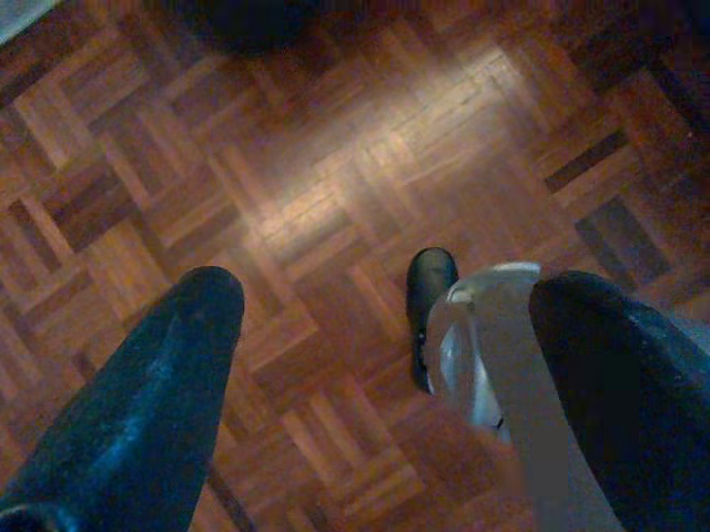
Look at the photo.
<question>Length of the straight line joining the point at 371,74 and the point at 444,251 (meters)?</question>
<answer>0.27 meters</answer>
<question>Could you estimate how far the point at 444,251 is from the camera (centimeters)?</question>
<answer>62 centimeters</answer>
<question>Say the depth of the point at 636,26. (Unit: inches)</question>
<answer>24 inches</answer>
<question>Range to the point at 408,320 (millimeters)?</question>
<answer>624 millimeters</answer>
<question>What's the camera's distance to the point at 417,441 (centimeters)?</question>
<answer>64 centimeters</answer>
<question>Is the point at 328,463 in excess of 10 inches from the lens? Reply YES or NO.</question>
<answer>YES</answer>
